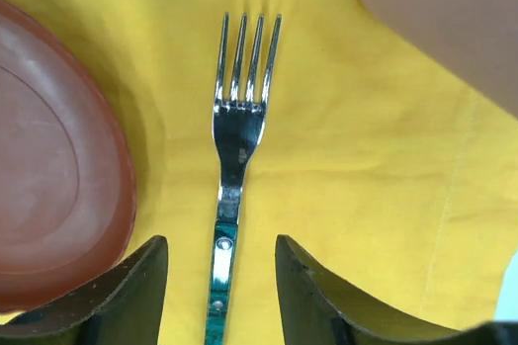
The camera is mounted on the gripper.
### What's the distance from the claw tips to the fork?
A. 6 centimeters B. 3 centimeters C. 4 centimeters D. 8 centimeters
A.

